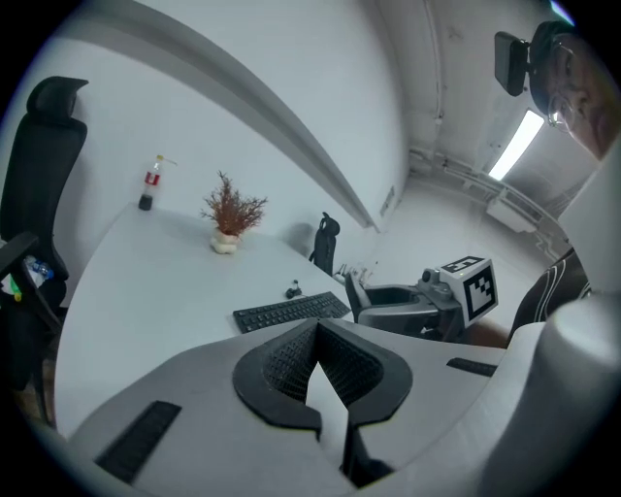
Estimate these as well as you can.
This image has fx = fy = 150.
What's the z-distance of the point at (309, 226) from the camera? Approximately 55.4in
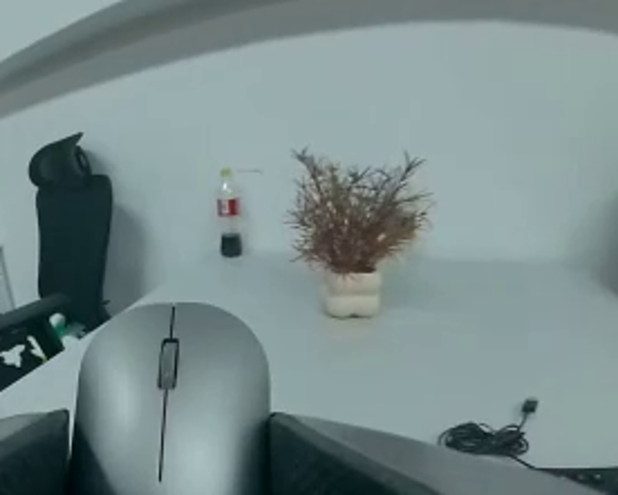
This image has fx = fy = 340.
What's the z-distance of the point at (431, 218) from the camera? Approximately 35.2in
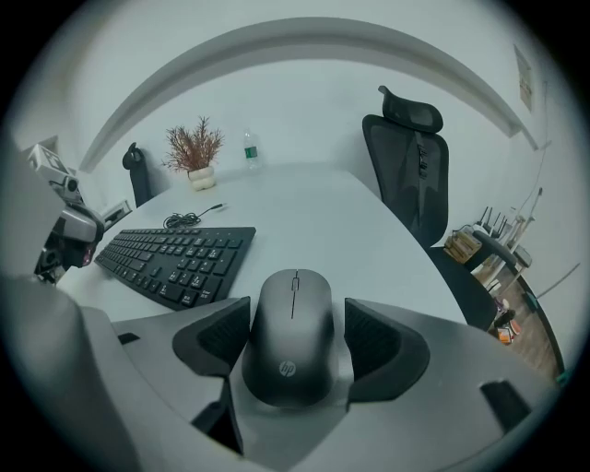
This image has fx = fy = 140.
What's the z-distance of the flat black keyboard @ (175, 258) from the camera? Approximately 5.9in
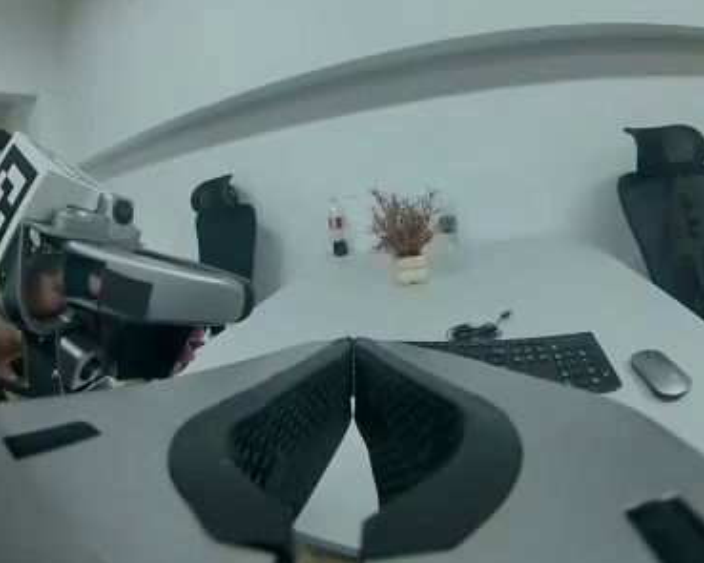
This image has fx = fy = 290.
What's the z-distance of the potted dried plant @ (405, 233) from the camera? Approximately 29.9in
